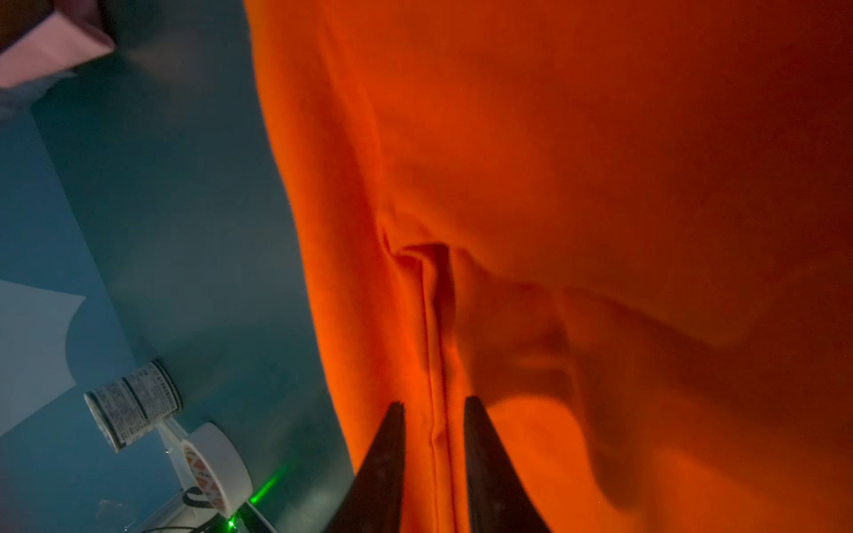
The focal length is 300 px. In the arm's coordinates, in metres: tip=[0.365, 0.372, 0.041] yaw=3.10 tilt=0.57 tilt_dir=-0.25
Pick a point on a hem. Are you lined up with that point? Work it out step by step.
Hem: at (436, 360)
Where the gripper would land: (446, 390)
Offset right in the image ~ -0.003 m
Offset up in the image ~ 0.010 m
Image right, in the arm's axes = (cos(yaw), sin(yaw)) = (cos(3.10), sin(3.10)) = (-0.999, 0.042)
Image up, in the arm's axes = (-sin(yaw), cos(yaw)) = (-0.042, -0.999)
Move = offset right * image right + offset up * image up = -0.003 * (-0.999, 0.042) + 0.010 * (-0.042, -0.999) = (0.003, -0.010) m
New position = tip + move = (0.365, 0.372) + (0.003, -0.010) = (0.368, 0.362) m
Length of the move = sqrt(0.003**2 + (-0.010)**2) = 0.010 m
Lined up (within 0.02 m)? 0.010 < 0.02, so yes
